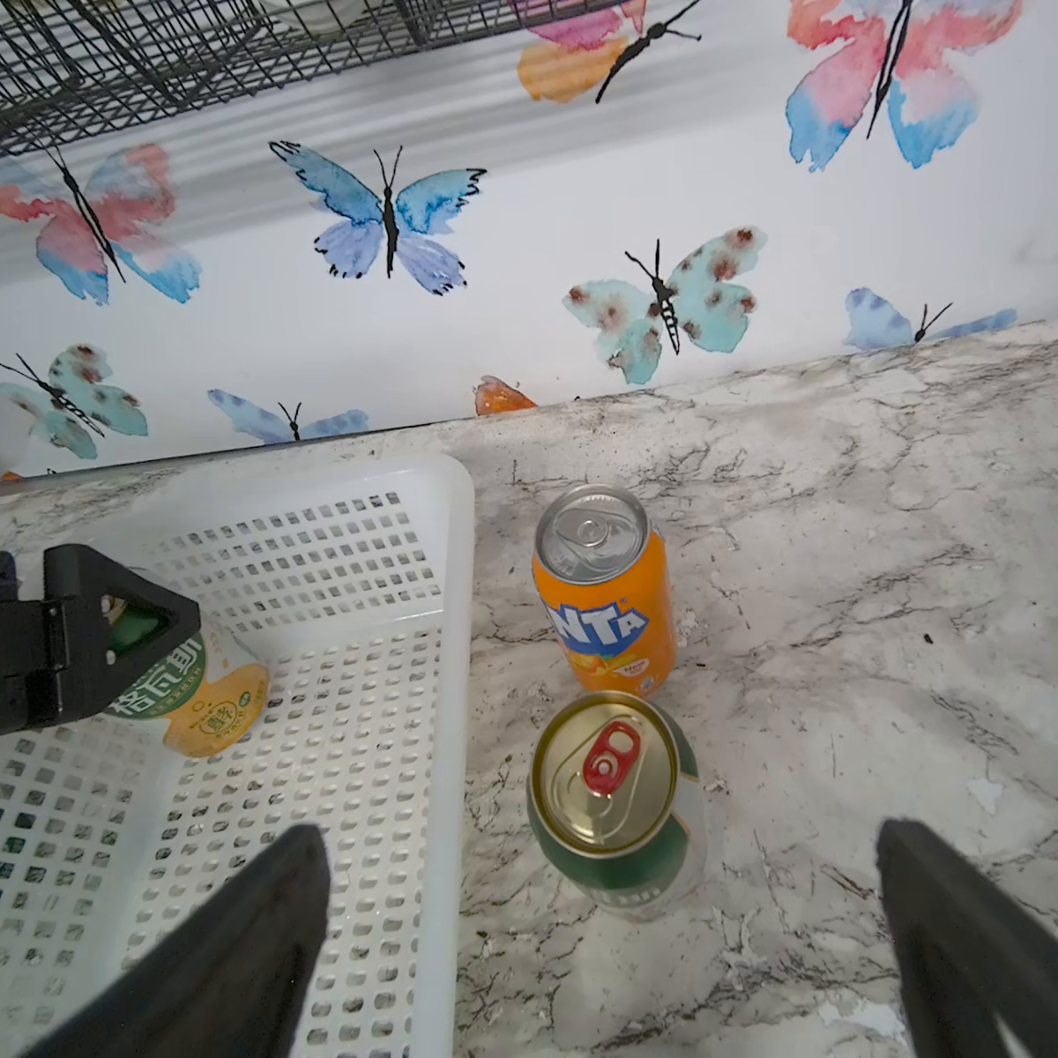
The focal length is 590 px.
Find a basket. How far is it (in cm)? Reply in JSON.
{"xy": [52, 843], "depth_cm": 30.0}
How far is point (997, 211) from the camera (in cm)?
41.4
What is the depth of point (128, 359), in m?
0.505
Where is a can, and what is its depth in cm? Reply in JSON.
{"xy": [616, 799], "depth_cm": 20.5}
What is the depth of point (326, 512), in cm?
35.1
